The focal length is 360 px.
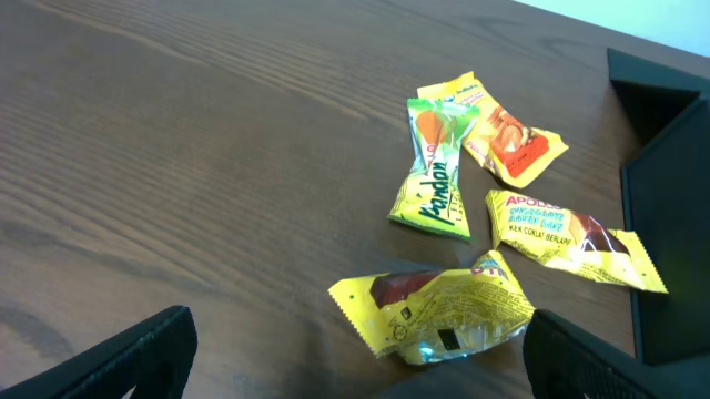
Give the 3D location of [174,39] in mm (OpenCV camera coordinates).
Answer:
(-179, -157, 349)

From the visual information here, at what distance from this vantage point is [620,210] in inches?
11.33

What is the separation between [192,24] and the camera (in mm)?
369

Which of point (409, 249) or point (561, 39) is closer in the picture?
point (409, 249)

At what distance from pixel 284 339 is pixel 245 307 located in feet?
0.096

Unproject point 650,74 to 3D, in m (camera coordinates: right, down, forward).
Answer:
(0.354, -0.151, 0.430)

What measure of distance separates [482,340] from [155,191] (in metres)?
0.224

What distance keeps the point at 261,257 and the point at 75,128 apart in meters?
0.181

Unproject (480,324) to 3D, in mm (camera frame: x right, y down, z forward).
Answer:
(64, 64, 185)

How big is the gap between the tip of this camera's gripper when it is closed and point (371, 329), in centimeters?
9.0

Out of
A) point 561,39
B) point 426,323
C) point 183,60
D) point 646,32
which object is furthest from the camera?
point 646,32

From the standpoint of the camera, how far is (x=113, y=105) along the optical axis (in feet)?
0.935

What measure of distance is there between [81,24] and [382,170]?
0.327 meters

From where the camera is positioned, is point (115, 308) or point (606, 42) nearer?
point (115, 308)

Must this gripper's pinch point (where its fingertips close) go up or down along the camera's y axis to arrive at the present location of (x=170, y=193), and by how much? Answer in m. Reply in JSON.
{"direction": "up", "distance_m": 0.038}

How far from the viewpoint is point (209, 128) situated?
28.4 centimetres

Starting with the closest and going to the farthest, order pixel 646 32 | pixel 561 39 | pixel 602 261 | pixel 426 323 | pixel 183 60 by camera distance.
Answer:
pixel 426 323 < pixel 602 261 < pixel 183 60 < pixel 561 39 < pixel 646 32

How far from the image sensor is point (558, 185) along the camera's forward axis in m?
0.295

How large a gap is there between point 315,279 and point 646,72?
1.560 ft

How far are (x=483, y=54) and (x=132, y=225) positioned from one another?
38.3 centimetres

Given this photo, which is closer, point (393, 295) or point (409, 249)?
point (393, 295)

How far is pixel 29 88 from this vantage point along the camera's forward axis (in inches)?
11.21

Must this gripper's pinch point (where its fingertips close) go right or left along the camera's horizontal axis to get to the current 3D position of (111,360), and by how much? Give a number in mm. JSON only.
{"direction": "left", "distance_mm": 44}

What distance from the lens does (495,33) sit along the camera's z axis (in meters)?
0.441

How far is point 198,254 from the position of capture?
22.0 centimetres

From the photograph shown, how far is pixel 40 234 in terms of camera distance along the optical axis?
0.214 m

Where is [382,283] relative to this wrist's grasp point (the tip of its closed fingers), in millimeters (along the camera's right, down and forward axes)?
(14, 11, 99)
